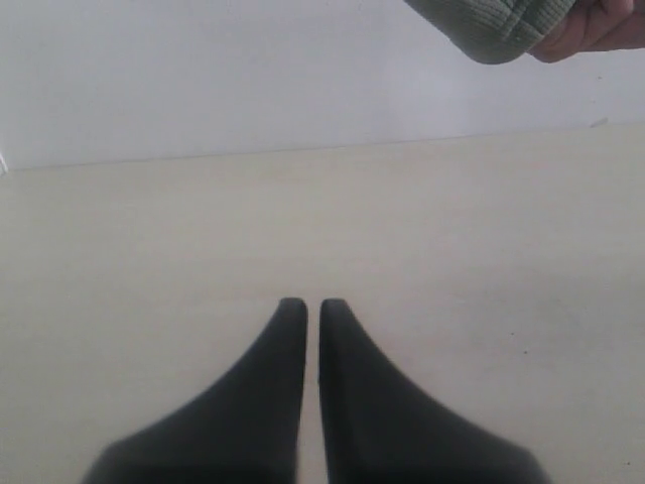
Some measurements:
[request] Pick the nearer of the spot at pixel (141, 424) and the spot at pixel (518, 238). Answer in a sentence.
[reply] The spot at pixel (141, 424) is closer to the camera.
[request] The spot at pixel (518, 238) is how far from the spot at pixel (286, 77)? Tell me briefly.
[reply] 33.6cm
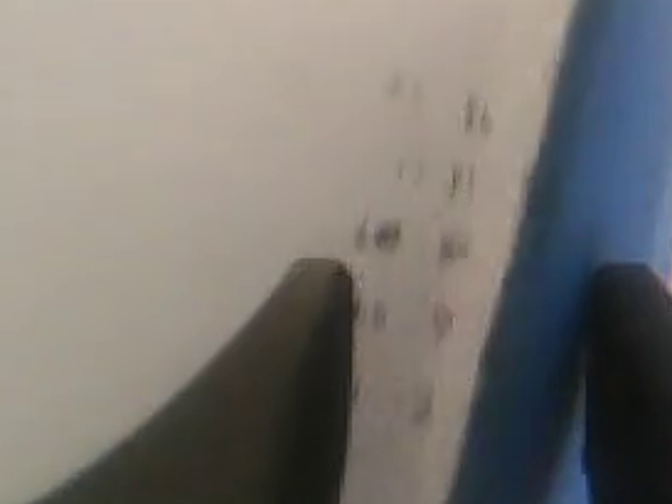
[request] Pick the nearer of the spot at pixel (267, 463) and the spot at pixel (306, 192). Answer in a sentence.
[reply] The spot at pixel (267, 463) is closer to the camera.
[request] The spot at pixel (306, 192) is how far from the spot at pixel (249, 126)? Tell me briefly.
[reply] 1.8cm
